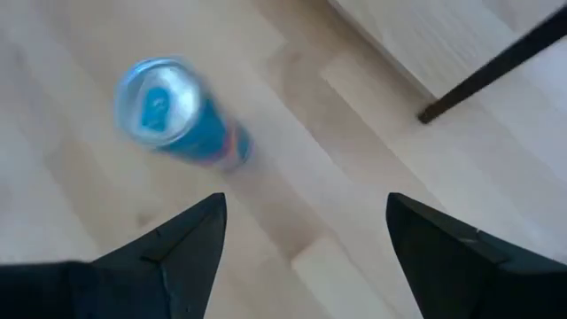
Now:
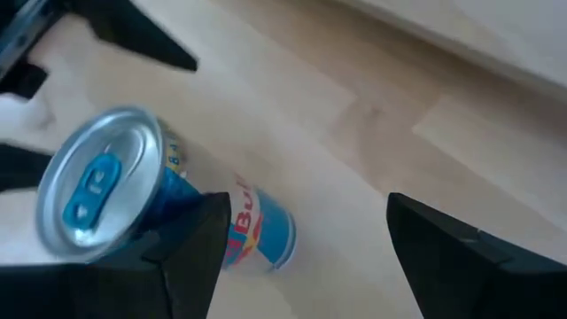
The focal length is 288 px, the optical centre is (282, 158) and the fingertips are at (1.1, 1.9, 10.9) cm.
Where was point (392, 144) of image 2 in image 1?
[306, 82]
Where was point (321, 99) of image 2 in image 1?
[260, 38]
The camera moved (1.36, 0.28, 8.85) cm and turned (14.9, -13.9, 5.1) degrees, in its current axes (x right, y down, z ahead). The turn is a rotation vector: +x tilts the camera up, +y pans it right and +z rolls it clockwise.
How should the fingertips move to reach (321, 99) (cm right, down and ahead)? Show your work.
Same point in image 1: (260, 38)
Lens distortion: small, but the shift is too small to rely on once the turn is undone
Depth ≈ 23.3 cm
Right of the camera = (x - centre x) * depth / focal length = (321 - 282) * 23.3 / 288 = 3.2 cm
Down from the camera = (y - centre y) * depth / focal length = (99 - 158) * 23.3 / 288 = -4.8 cm
From the fingertips = (right, down, depth) - fingertips = (3.2, -4.8, 23.3) - (1.1, 1.9, 10.9) = (2.1, -6.7, 12.4) cm
Between the fingers? no
